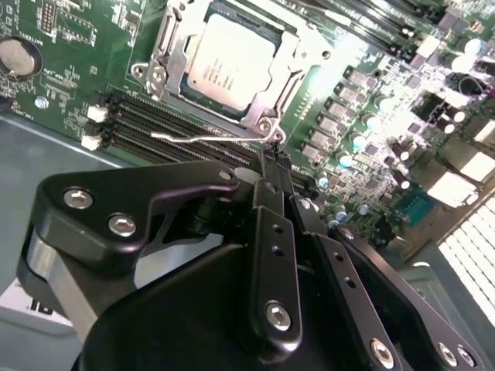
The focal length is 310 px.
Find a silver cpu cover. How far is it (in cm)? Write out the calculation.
Position in the image: (233, 66)
Opposite edges: (162, 22), (295, 94)
Apparent size = √((295 - 162)² + (94 - 22)²) = 151 px
Actual size ≈ 8.3 cm
Distance = focal length · actual size / apparent size = 310 · 8.3 / 151 = 17.0 cm
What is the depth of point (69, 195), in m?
0.07
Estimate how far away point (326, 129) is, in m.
0.19
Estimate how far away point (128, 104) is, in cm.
18.9
